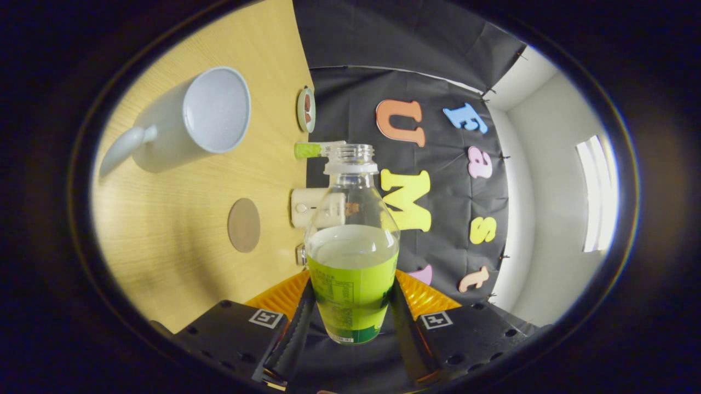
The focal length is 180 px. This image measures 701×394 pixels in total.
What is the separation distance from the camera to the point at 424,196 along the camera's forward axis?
880 millimetres

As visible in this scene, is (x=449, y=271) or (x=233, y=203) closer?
(x=233, y=203)

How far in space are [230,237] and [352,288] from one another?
0.915 ft

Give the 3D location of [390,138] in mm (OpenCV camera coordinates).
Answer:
(178, -363, 843)

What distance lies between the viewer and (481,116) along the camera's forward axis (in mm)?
932

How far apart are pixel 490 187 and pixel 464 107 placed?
0.682m

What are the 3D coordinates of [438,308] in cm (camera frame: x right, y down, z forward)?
(4.9, 7.3, 7.5)

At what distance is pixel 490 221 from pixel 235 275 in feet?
4.427

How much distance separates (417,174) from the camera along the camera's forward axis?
2.874 feet

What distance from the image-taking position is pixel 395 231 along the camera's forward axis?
105 mm

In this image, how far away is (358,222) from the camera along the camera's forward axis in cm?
9.7

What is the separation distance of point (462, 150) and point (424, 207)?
0.499m

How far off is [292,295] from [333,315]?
3.7 centimetres

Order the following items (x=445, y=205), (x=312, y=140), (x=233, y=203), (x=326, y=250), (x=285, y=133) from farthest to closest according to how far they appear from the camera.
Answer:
1. (x=445, y=205)
2. (x=312, y=140)
3. (x=285, y=133)
4. (x=233, y=203)
5. (x=326, y=250)

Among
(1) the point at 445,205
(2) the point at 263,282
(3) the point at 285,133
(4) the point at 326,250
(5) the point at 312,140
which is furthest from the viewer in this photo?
(1) the point at 445,205

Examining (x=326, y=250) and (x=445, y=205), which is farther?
(x=445, y=205)

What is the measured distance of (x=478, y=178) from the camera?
0.927 m

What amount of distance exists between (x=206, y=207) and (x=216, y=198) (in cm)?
3.2

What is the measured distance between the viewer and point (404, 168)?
34.06 inches

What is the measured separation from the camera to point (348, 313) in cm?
9.8

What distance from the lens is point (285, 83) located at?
1.432 feet

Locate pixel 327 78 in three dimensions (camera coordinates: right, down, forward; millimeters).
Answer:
(-166, -823, 781)
